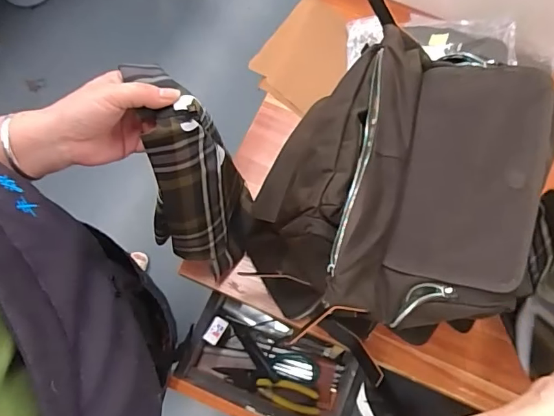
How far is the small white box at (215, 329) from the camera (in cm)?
72.3
